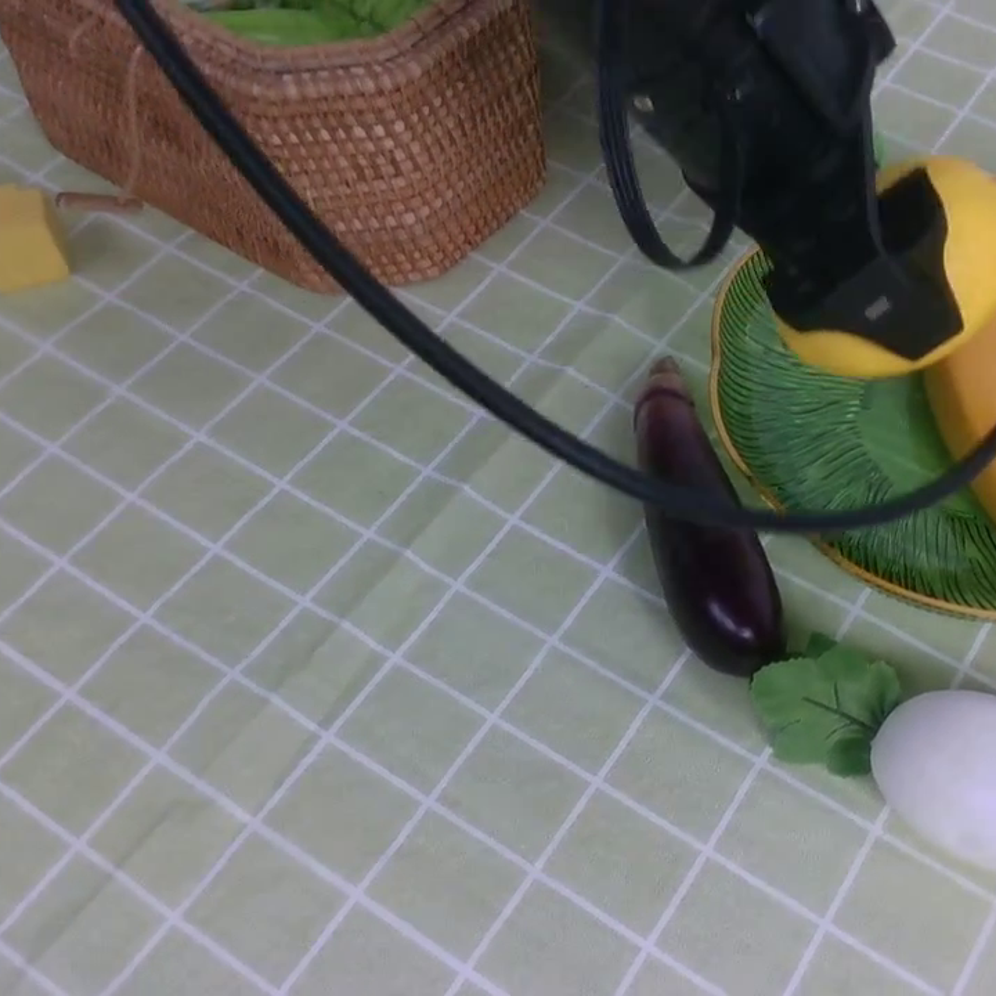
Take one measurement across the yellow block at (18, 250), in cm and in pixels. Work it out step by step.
Actual span ≈ 4.8 cm
Edges: (5, 186), (27, 288)
Span in the image = sqrt((27 - 5)^2 + (288 - 186)^2) = 104 px
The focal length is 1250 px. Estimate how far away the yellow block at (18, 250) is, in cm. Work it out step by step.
Depth = focal length * actual span / span in the image = 1250 * 4.8 / 104 = 57.7 cm
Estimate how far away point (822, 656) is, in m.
0.445
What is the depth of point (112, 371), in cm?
58.2
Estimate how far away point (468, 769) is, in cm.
47.0
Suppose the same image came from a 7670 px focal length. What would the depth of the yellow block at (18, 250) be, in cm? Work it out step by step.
Depth = focal length * actual span / span in the image = 7670 * 4.8 / 104 = 354.0 cm
